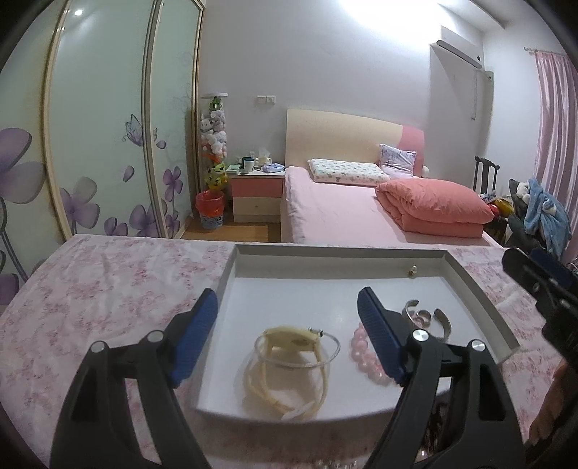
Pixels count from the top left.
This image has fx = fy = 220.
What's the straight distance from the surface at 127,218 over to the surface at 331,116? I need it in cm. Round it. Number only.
185
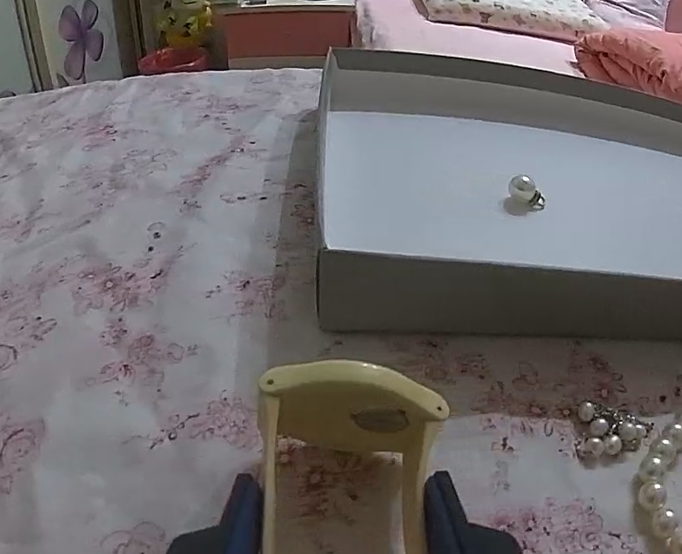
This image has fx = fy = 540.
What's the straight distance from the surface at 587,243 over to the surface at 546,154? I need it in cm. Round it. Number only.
9
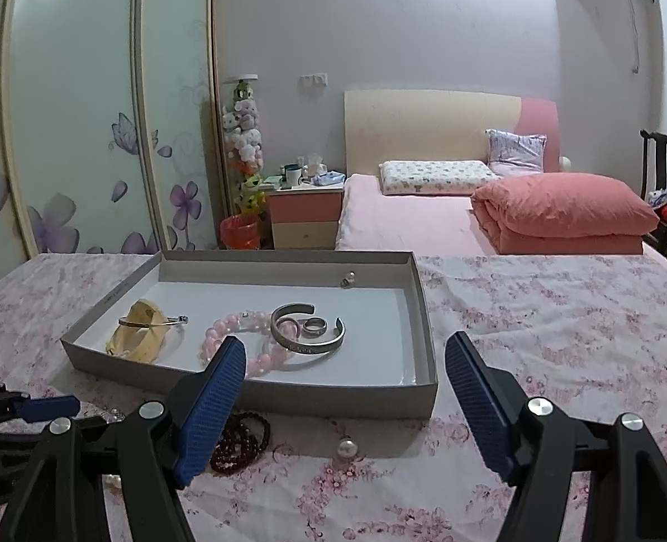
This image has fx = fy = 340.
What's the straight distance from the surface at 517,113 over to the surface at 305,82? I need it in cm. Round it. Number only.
142
